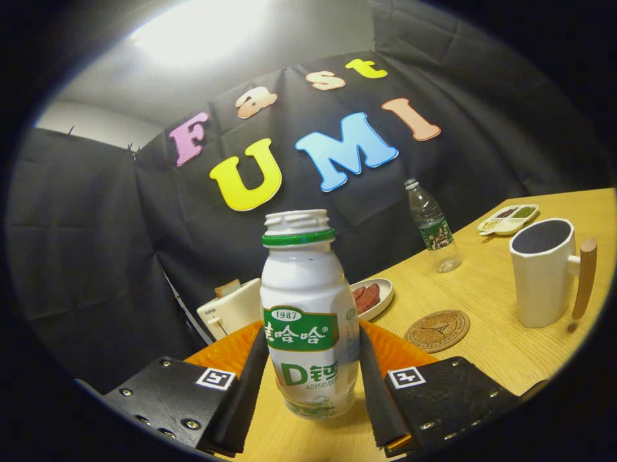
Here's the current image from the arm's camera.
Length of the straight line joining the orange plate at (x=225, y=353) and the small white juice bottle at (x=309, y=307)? ~5.5 centimeters.
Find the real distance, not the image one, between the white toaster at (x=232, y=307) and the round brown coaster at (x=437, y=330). ~38.3 centimeters.
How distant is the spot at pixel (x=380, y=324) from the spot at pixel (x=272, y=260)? ~31.8 centimeters.
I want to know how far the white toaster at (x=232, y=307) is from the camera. ~39.8 centimeters.
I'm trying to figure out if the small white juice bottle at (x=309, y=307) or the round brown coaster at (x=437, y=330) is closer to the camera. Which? The small white juice bottle.
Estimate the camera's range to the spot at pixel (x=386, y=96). ~74.5 centimeters.
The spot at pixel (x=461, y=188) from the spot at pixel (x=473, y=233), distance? ~28.9 centimeters.
